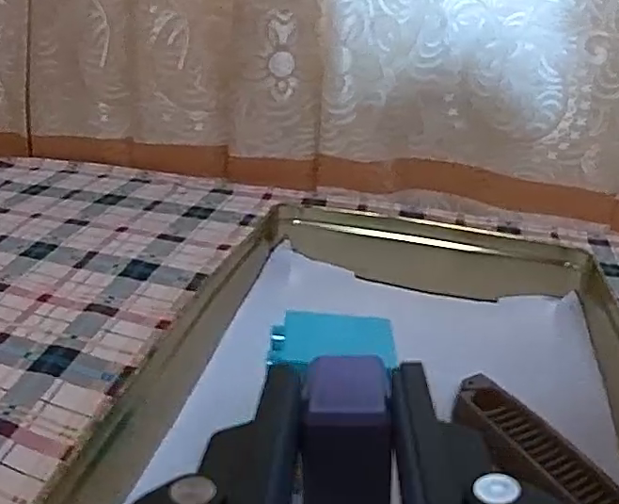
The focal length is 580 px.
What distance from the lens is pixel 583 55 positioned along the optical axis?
42.0 centimetres

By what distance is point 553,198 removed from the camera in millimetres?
492

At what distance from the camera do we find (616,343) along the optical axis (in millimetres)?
257

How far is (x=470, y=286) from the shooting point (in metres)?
0.348

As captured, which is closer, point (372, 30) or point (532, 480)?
point (532, 480)

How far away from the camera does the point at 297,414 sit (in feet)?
0.357

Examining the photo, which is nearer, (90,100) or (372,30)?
(372,30)

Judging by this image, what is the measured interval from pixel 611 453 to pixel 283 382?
19.1 centimetres

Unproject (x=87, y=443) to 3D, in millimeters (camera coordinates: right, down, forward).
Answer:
(-69, 59, 163)

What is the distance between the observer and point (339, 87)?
47.6 centimetres

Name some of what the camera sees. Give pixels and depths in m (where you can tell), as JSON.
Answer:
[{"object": "paper-lined metal tray", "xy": [174, 346], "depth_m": 0.228}, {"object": "cyan brick", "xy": [334, 341]}, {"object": "purple block", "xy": [348, 454], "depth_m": 0.108}]

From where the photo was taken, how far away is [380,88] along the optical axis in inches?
18.82

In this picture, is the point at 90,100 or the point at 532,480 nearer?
the point at 532,480

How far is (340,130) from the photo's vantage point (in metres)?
0.495

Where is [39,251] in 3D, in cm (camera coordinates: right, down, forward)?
(-19.4, 0.0, 38.2)

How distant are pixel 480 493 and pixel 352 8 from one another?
430 millimetres

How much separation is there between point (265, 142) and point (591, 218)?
0.311 meters

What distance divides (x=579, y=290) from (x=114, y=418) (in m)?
0.270
